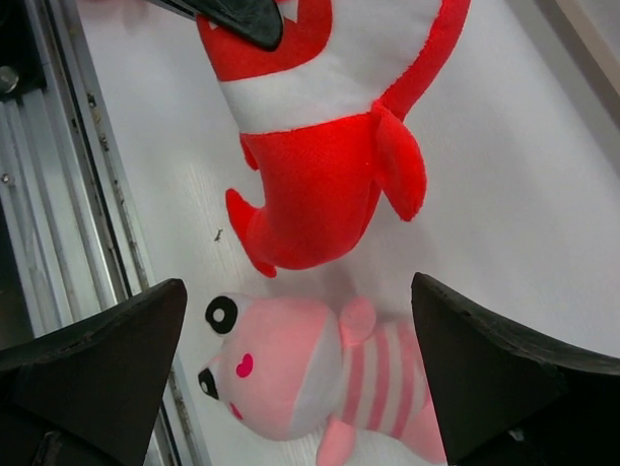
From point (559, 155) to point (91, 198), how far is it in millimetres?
438

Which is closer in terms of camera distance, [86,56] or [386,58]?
[386,58]

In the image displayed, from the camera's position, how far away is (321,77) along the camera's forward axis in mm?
152

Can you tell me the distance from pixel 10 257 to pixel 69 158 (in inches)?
4.43

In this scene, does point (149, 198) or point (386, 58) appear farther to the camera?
point (149, 198)

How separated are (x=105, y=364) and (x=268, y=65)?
12.2 centimetres

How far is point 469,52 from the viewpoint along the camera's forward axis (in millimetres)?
366

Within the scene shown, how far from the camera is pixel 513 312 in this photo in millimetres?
332

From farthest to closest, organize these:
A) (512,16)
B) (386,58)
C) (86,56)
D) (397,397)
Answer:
(86,56) > (512,16) > (397,397) > (386,58)

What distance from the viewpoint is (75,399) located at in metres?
0.08

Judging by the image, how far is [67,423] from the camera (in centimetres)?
7.7

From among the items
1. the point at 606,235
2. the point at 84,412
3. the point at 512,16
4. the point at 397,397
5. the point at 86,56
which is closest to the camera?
the point at 84,412

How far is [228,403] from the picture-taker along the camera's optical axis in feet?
0.92

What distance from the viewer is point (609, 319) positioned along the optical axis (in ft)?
1.06

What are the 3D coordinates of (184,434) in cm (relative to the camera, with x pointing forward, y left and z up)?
(35.1, 11.1, -17.7)

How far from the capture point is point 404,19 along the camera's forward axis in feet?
0.46

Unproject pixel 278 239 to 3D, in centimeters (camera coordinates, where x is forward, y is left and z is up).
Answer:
(20.3, 1.6, -0.3)

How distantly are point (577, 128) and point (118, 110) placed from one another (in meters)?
0.43

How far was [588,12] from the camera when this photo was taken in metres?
0.29

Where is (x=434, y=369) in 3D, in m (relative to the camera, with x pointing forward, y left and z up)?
(0.122, -0.038, -0.042)

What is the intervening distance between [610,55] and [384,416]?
1.015 feet

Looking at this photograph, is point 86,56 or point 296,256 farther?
point 86,56

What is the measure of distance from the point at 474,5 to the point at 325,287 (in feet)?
0.97
